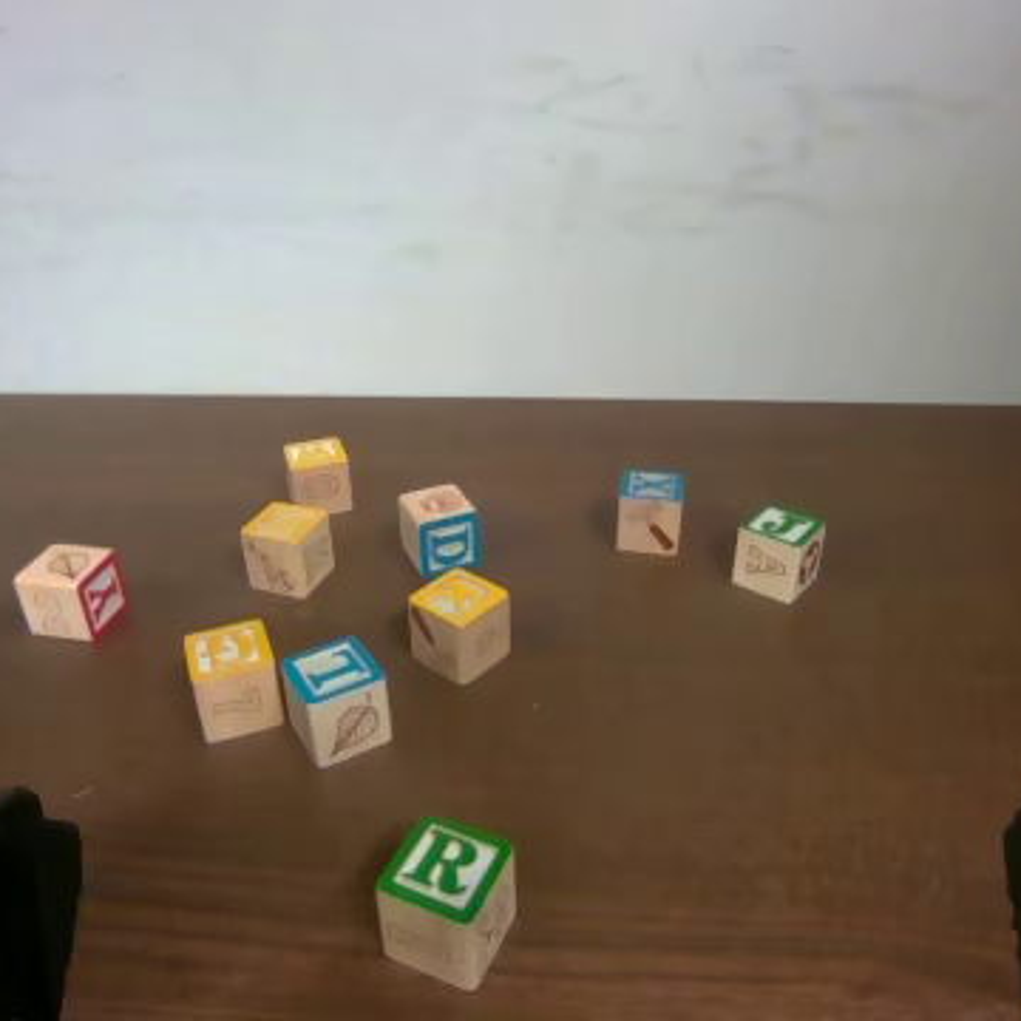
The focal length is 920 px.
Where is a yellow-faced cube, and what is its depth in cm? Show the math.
Pixel: (231, 656)
Edge pixels: (222, 626), (247, 731)
Span in pixels = sqrt((247 - 222)^2 + (731 - 626)^2) = 108 px
Actual span: about 4.1 cm
Distance = focal length * actual span / span in pixels = 920 * 4.1 / 108 = 34.9 cm
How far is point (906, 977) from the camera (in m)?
0.26
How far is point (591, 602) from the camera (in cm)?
42.4
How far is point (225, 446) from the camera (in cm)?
57.3
